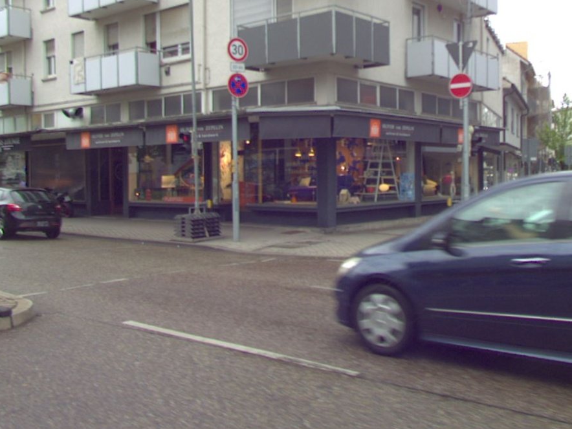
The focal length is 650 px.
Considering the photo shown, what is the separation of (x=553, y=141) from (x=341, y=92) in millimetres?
29065

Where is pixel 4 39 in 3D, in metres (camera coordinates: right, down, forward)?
(-11.89, -7.20, 27.67)

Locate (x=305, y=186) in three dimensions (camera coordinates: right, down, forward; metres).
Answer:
(0.64, -0.90, 20.73)

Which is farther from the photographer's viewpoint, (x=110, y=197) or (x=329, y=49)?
(x=110, y=197)

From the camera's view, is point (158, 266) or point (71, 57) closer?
point (158, 266)

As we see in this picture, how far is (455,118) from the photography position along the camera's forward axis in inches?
926

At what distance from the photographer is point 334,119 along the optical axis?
16413 millimetres

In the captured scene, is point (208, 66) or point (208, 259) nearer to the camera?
point (208, 259)

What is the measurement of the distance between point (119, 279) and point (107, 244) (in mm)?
8180

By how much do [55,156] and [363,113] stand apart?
599 inches

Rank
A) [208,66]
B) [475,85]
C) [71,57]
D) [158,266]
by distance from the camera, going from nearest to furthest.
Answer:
[158,266] < [475,85] < [208,66] < [71,57]

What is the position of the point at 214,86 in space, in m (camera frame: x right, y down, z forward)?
(-2.24, -3.96, 20.40)

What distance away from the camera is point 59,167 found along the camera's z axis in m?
26.8

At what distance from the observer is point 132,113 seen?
23.9 meters

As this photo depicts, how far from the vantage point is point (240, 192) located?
21.0 m

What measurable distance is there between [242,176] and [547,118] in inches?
1353

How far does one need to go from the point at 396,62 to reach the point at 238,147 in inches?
244

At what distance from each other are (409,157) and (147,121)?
10.1m

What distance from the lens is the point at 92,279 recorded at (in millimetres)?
10202

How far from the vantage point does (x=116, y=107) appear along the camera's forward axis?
956 inches

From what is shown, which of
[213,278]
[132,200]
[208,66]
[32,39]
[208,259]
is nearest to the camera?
[213,278]

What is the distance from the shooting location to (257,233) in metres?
18.2

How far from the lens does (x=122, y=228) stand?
849 inches
